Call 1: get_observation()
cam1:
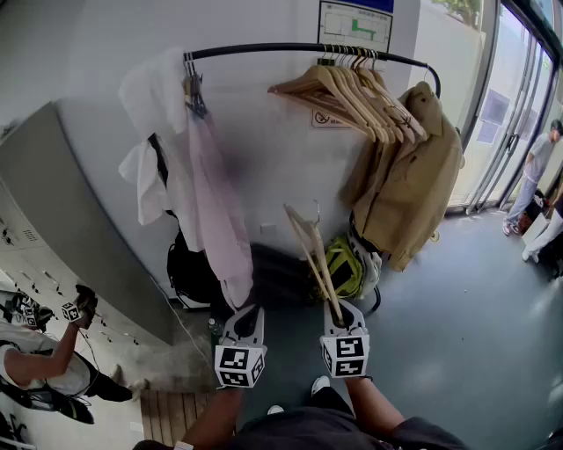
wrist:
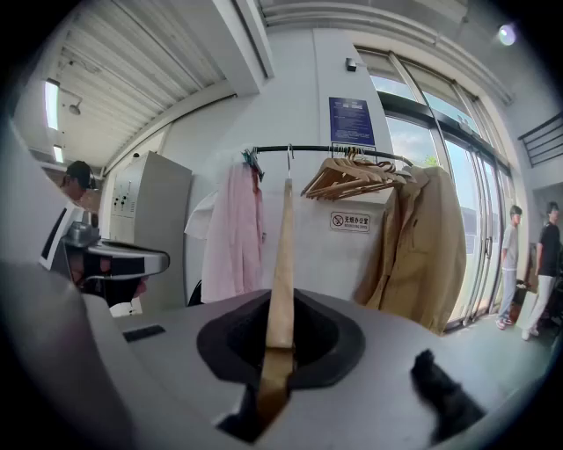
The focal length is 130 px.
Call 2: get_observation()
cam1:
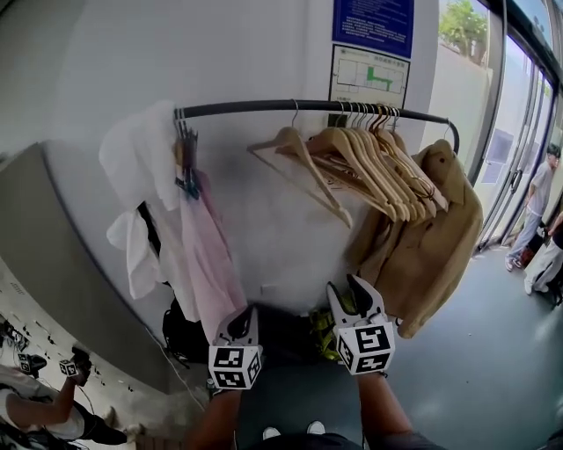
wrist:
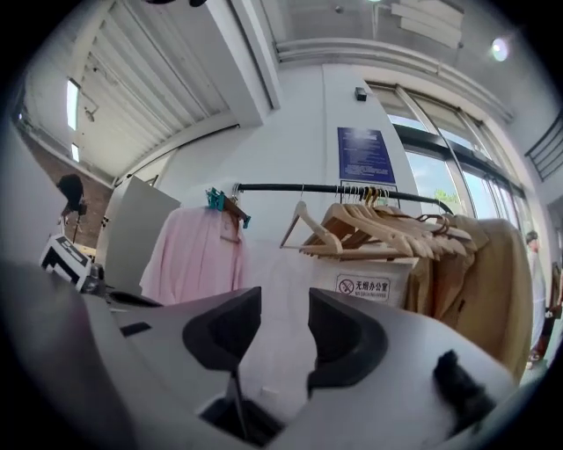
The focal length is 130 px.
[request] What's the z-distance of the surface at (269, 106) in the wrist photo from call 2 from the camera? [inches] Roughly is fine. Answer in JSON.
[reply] {"answer_in": 43}
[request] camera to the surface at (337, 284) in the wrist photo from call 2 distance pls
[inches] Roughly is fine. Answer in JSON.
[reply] {"answer_in": 21}
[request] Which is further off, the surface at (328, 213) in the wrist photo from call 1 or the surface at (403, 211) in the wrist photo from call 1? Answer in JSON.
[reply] {"answer": "surface at (328, 213) in the wrist photo from call 1"}
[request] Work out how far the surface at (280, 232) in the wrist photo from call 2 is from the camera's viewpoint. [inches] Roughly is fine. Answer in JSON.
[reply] {"answer_in": 26}
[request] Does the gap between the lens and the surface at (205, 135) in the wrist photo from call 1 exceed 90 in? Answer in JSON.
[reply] {"answer": false}
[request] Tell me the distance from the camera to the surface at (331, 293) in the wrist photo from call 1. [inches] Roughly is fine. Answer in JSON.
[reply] {"answer_in": 30}
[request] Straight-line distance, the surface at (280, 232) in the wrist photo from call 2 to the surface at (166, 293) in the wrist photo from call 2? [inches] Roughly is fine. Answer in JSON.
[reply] {"answer_in": 21}
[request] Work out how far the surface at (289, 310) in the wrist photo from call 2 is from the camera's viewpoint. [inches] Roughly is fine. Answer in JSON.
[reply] {"answer_in": 21}
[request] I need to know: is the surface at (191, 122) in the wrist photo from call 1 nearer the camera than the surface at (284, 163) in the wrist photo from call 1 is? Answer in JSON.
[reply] {"answer": false}
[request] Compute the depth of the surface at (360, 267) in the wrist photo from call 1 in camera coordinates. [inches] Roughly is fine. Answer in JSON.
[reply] {"answer_in": 28}
